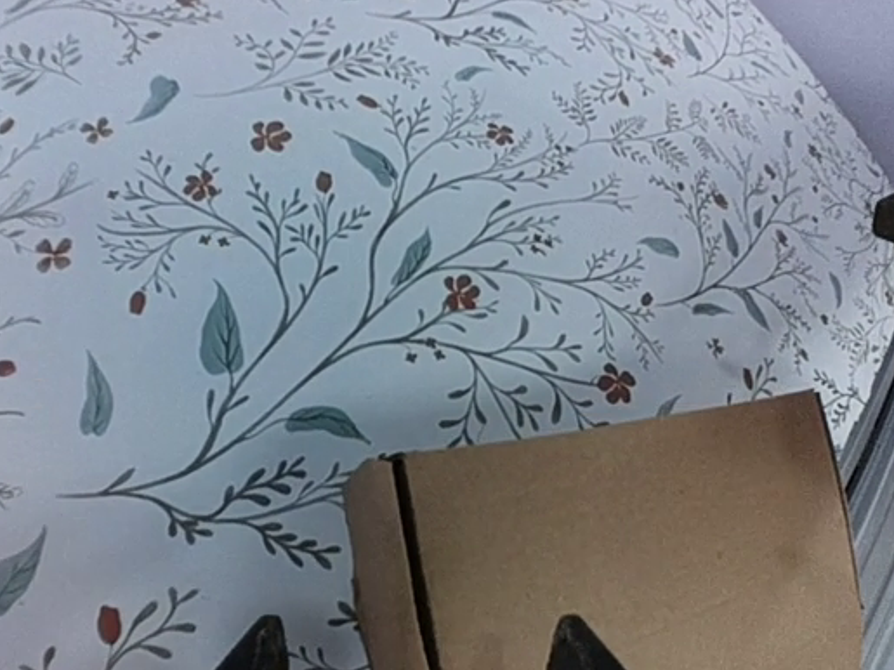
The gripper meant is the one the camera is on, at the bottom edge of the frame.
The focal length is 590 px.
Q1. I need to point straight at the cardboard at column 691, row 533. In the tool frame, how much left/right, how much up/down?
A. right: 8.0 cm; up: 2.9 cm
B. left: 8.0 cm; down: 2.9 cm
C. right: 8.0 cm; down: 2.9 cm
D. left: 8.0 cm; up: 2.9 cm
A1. C. right: 8.0 cm; down: 2.9 cm

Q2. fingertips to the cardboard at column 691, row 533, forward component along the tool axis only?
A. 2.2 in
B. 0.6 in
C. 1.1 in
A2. A. 2.2 in

